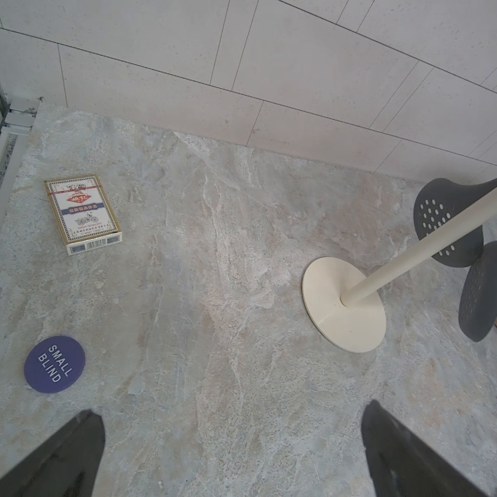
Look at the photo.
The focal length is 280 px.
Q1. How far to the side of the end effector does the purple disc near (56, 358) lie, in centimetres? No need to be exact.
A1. left by 16 cm

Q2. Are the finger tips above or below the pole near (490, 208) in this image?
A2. below

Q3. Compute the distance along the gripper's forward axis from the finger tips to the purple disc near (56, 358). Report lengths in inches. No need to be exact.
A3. 5 in

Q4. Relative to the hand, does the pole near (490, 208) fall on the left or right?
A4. right

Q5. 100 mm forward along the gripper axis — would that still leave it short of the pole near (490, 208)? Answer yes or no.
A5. yes

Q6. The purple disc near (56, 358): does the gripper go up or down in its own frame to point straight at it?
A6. down

